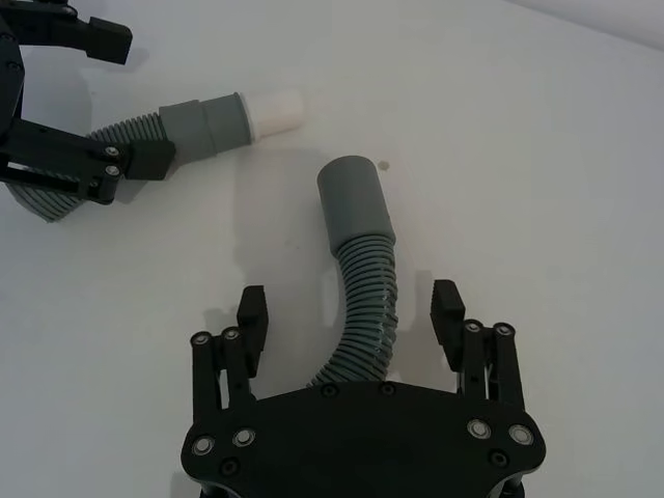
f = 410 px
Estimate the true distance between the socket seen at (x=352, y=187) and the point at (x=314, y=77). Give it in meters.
Approximately 0.072 m.

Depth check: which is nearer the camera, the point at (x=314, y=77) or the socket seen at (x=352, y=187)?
The socket seen at (x=352, y=187).

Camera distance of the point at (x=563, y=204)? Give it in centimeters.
Approximately 16.4 cm.

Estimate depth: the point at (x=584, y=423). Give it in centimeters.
Approximately 14.1 cm.

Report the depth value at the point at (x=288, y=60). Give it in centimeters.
Approximately 18.9 cm.

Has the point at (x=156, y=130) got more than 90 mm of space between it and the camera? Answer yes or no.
Yes.

